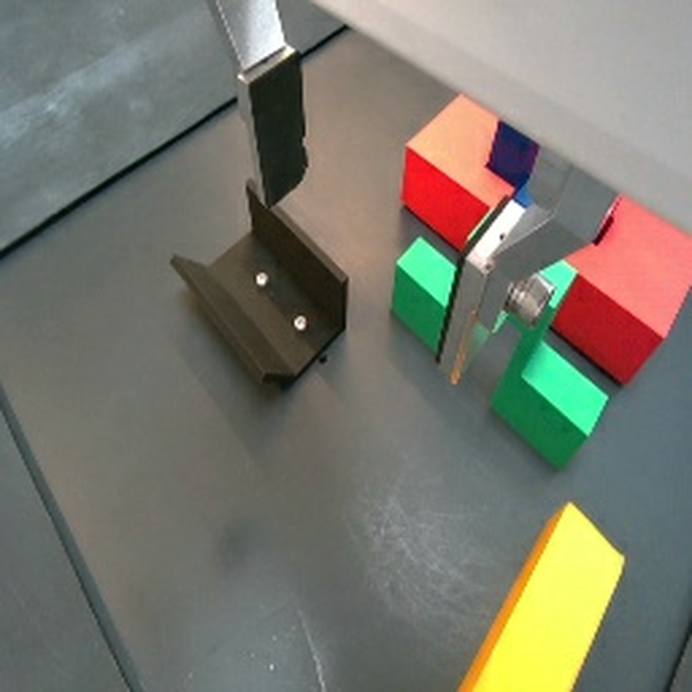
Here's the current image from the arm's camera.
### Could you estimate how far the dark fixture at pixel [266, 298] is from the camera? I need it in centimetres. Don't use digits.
thirty-six centimetres

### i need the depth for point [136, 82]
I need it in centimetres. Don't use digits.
forty-four centimetres

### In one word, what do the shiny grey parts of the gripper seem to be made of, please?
Metal

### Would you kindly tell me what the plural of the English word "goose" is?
The plural of "goose" is "geese".

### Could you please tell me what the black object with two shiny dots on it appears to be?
It appears to be an angled bracket or holder fastened down with two screws.

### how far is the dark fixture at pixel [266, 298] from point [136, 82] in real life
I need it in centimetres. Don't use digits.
twenty-four centimetres

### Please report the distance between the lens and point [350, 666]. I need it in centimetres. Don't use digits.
twenty-five centimetres

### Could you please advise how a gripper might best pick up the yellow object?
Grip it across its narrow sides.

